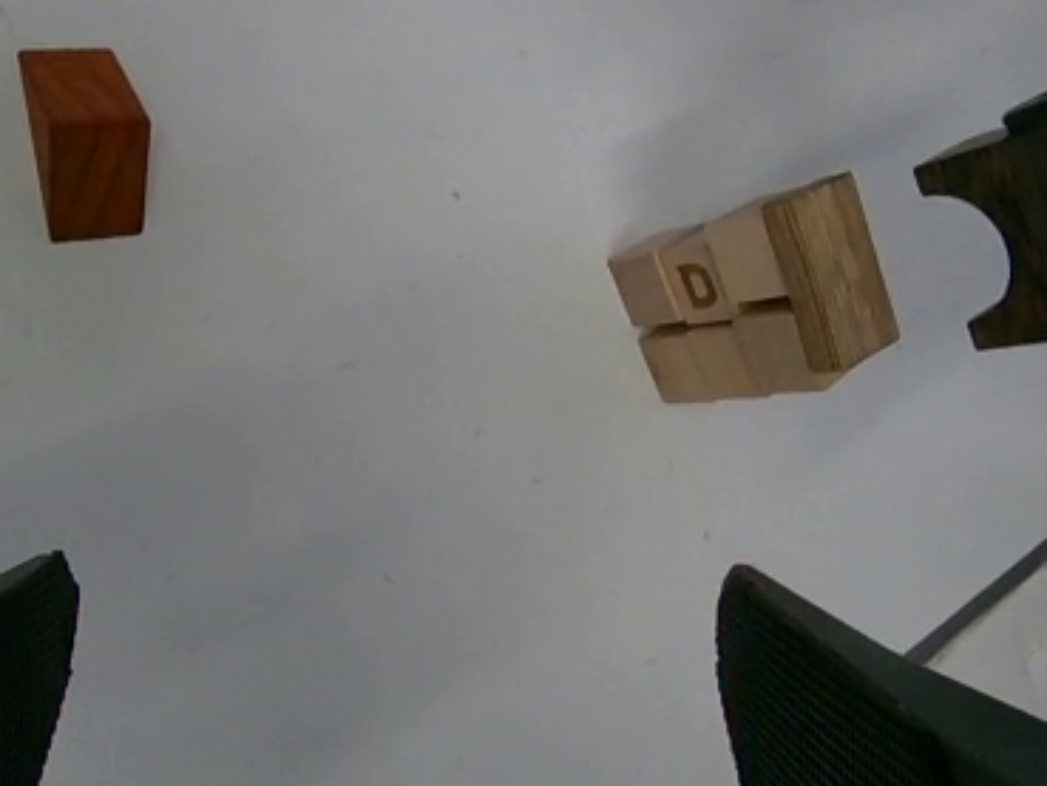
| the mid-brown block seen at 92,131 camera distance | 0.32m |
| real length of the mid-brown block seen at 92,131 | 0.06m |
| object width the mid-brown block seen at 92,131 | 0.03m |
